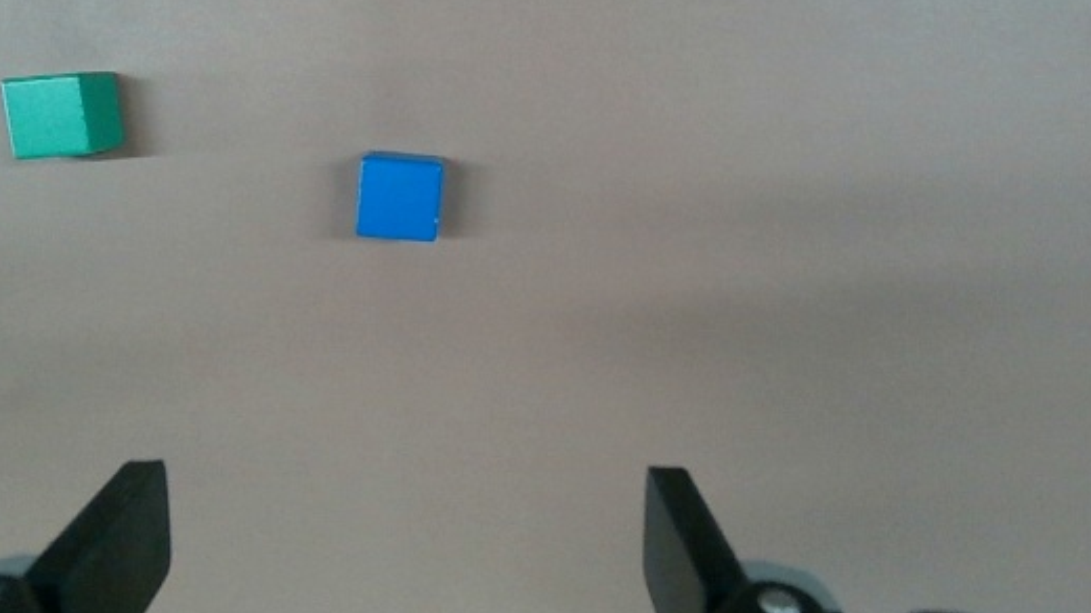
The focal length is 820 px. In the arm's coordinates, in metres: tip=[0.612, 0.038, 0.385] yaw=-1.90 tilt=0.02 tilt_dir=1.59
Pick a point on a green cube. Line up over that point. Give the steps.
Green cube: pixel (61, 118)
Where the gripper would land: (457, 209)
Gap right in the picture: about -0.241 m
Gap up in the picture: about 0.068 m
Picture right, in the arm's axes = (cos(yaw), sin(yaw)) = (cos(-1.90), sin(-1.90)) = (-0.323, -0.946)
Picture up, in the arm's axes = (-sin(yaw), cos(yaw)) = (0.946, -0.323)
Move = gap right * picture right + gap up * picture up = -0.241 * (-0.323, -0.946) + 0.068 * (0.946, -0.323) = (0.142, 0.206) m
Goal = tip + move = (0.612, 0.038) + (0.142, 0.206) = (0.754, 0.244) m
Length of the move = sqrt(0.142^2 + 0.206^2) = 0.250 m
Lined up already (within 0.02 m)? 0.250 >= 0.02, so no
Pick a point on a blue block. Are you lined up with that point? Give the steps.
Blue block: pixel (397, 198)
Where the gripper would land: (457, 209)
Gap right in the picture: about -0.036 m
Gap up in the picture: about 0.015 m
Picture right, in the arm's axes = (cos(yaw), sin(yaw)) = (cos(-1.90), sin(-1.90)) = (-0.323, -0.946)
Picture up, in the arm's axes = (-sin(yaw), cos(yaw)) = (0.946, -0.323)
Move = gap right * picture right + gap up * picture up = -0.036 * (-0.323, -0.946) + 0.015 * (0.946, -0.323) = (0.026, 0.029) m
Goal = tip + move = (0.612, 0.038) + (0.026, 0.029) = (0.638, 0.067) m
Length of the move = sqrt(0.026^2 + 0.029^2) = 0.039 m
Lined up (within 0.02 m)? 0.039 >= 0.02, so no
